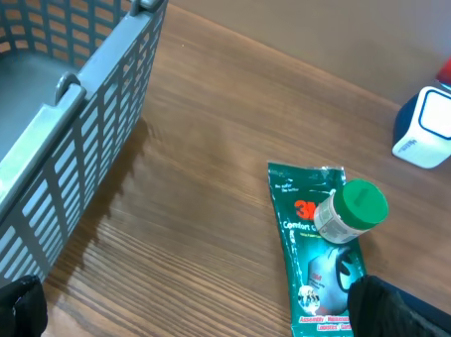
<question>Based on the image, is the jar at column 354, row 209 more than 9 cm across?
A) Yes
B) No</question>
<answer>B)</answer>
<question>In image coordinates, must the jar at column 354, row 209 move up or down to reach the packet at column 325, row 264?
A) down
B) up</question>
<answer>A)</answer>
